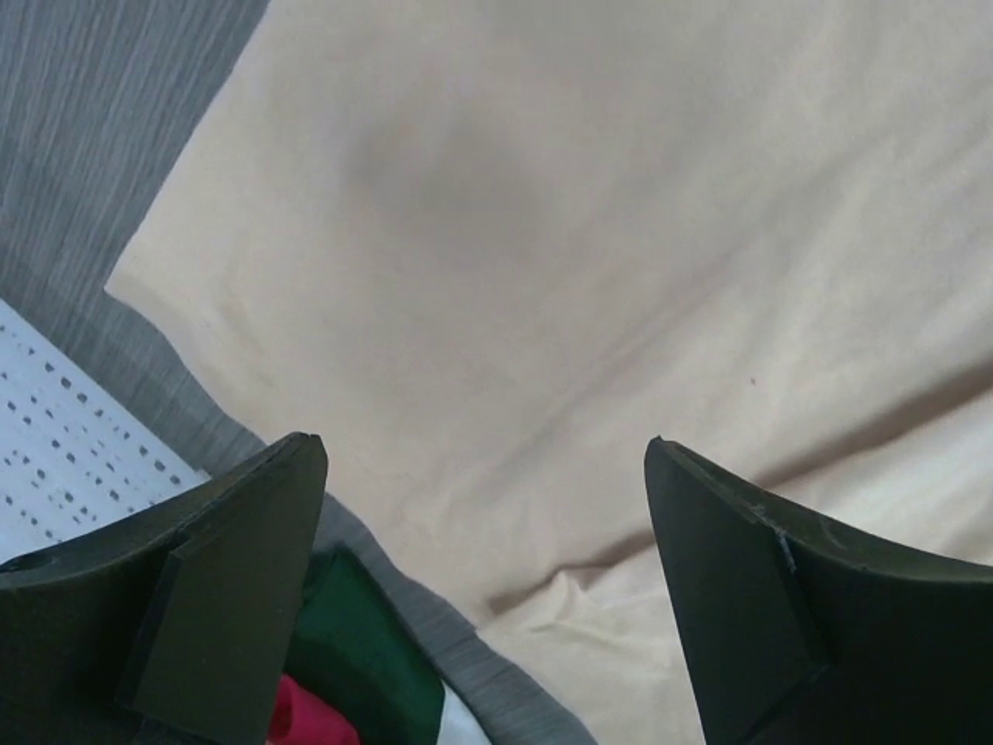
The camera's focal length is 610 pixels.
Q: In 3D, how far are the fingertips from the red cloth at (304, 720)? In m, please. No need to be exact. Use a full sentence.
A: Right now, the red cloth at (304, 720) is 0.19 m from the gripper tips.
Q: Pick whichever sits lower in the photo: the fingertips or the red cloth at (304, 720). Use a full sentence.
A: In the photo, the red cloth at (304, 720) appears lower than the fingertips.
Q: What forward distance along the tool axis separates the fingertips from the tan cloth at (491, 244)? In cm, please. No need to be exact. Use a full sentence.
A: Projected onto the approach axis, the distance from the fingertips to the tan cloth at (491, 244) comes to 8 cm.
